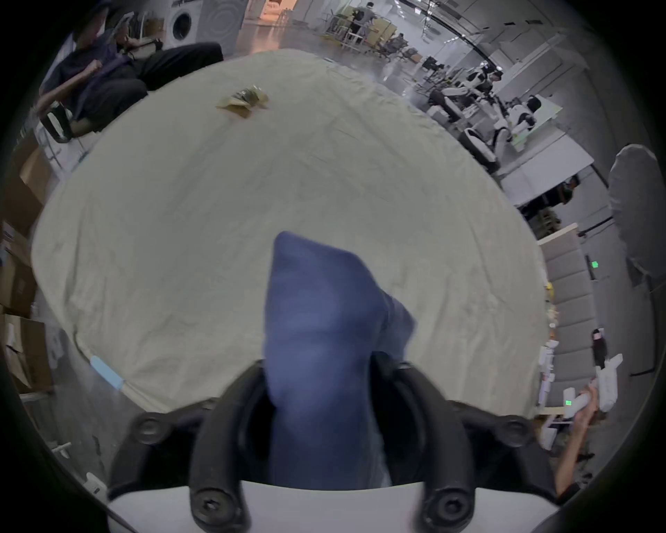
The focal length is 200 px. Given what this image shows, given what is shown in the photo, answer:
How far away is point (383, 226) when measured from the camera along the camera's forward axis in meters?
0.293

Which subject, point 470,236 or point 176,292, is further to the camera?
point 470,236

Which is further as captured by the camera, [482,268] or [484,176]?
[484,176]

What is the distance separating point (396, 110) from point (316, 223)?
60.3cm

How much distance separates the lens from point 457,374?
0.264m

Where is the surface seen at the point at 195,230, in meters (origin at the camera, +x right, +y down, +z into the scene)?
(-0.155, -0.041, 0.185)

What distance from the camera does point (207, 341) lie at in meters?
0.160

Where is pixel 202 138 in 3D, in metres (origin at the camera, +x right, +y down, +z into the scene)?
(-0.203, -0.201, 0.220)

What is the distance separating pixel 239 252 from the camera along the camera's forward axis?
0.200 m

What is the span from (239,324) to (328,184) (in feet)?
0.735

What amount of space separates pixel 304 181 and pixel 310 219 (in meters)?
0.065

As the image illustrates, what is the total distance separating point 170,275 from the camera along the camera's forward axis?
0.162 m

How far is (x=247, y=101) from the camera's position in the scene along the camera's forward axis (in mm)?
256

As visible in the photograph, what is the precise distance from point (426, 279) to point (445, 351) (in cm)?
12.3

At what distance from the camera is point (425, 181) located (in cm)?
39.7

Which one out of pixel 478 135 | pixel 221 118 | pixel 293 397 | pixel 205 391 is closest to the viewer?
pixel 293 397

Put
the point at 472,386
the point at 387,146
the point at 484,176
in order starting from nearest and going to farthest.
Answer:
the point at 472,386
the point at 387,146
the point at 484,176

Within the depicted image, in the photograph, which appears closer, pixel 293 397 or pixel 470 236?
pixel 293 397

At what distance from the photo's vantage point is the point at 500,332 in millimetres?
360

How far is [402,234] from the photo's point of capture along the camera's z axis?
0.998 ft

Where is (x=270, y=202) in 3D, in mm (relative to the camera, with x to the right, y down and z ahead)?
(-80, -82, 232)

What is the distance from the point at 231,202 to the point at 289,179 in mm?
87

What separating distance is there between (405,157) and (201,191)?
0.423 meters
